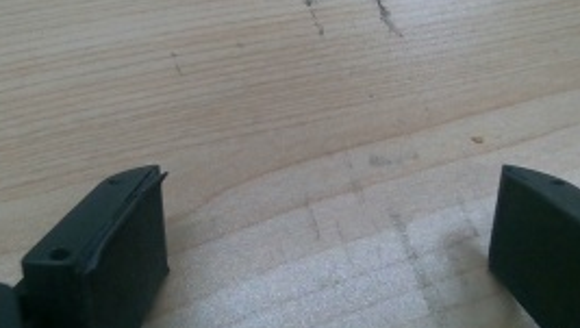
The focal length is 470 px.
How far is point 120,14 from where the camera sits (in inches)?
5.62

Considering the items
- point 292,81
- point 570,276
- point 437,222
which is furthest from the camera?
point 292,81

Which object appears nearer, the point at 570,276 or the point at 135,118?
the point at 570,276

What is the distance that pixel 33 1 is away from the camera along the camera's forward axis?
5.70 inches

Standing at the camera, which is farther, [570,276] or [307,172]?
[307,172]

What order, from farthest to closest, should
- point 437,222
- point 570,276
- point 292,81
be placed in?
point 292,81 → point 437,222 → point 570,276

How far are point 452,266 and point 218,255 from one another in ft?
0.172

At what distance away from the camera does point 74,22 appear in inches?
5.54

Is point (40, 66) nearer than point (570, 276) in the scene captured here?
No

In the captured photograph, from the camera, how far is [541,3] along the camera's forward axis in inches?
5.83

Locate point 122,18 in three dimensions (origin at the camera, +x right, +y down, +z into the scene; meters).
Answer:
(-0.051, -0.044, 0.142)

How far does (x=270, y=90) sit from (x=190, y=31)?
0.107 ft

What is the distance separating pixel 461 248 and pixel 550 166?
0.112 ft

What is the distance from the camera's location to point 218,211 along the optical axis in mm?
111

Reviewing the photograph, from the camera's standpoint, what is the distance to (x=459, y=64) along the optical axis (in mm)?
135

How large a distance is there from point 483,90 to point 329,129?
45mm

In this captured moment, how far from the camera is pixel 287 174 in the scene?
116mm

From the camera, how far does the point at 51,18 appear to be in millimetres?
141

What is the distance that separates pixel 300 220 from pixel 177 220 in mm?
29

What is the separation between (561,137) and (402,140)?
0.136 feet

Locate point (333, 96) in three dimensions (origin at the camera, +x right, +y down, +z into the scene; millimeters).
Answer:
(12, -18, 128)

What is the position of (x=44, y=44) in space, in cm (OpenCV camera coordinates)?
(-7.2, -3.5, 13.6)

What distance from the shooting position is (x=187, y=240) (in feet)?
0.351
